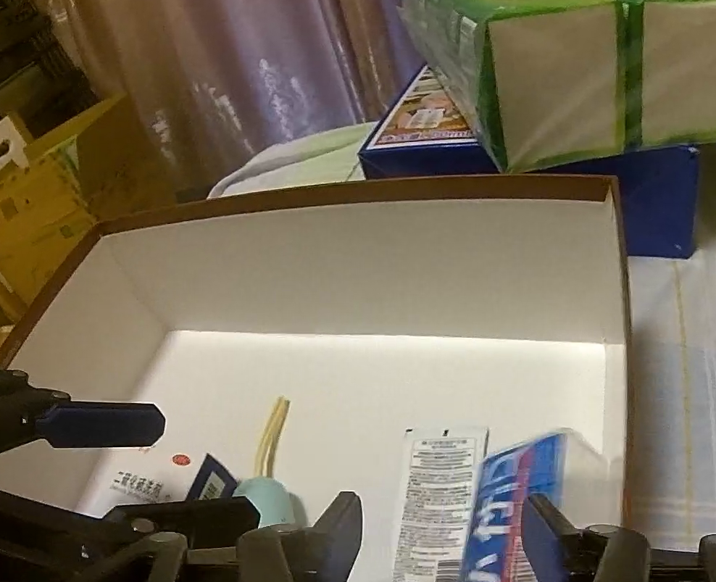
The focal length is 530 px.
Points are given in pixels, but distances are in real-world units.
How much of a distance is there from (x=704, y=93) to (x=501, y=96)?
12.9cm

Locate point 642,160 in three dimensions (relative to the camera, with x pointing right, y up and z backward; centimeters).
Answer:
(17.0, 8.6, -29.5)

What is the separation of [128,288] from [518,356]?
28.8cm

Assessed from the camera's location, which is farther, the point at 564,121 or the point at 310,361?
the point at 310,361

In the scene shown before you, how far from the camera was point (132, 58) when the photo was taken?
1499mm

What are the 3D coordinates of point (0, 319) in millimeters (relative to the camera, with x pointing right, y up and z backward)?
(-952, -31, -1209)

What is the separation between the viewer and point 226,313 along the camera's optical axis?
0.389 meters

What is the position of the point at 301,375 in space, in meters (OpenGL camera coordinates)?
(-0.037, -0.054, -0.353)

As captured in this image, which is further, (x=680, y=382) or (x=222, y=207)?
(x=222, y=207)

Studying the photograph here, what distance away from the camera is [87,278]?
0.357m

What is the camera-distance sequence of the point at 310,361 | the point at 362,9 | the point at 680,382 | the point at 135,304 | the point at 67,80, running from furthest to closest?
the point at 67,80 → the point at 362,9 → the point at 135,304 → the point at 310,361 → the point at 680,382

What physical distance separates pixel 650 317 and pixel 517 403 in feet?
0.347

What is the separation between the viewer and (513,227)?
0.860ft

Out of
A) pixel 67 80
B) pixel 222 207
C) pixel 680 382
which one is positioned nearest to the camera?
pixel 680 382

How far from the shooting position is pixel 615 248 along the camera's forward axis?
0.215 m

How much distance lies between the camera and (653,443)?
241mm

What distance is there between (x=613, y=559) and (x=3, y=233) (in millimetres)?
1294

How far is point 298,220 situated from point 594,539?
9.79 inches

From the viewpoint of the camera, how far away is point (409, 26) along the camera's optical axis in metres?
0.460

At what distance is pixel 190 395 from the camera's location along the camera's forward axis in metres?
0.374

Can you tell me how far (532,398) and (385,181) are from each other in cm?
14.2

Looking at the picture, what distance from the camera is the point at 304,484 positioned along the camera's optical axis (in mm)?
291

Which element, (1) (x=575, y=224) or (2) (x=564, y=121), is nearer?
(1) (x=575, y=224)
